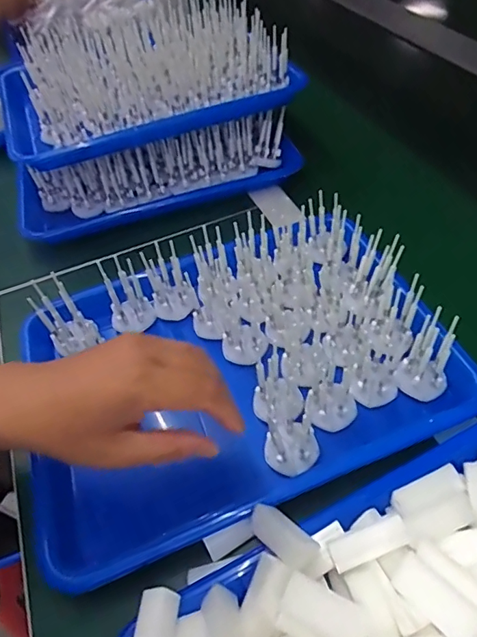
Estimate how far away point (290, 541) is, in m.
0.285
